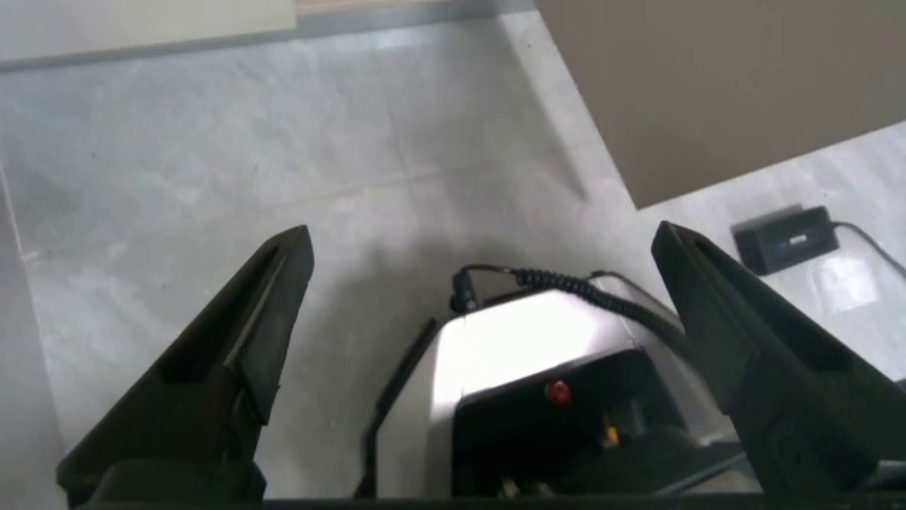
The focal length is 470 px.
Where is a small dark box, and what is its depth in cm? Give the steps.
Location: (786, 233)
Opposite edges: (739, 253), (833, 222)
Size in the image = √((833 - 739)² + (253 - 222)²) = 99 px
True size ≈ 19.9 cm
Depth = focal length · true size / size in the image = 470 · 19.9 / 99 = 94.5 cm
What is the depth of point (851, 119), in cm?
42.9
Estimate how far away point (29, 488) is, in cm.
57.3
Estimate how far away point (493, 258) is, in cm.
80.9
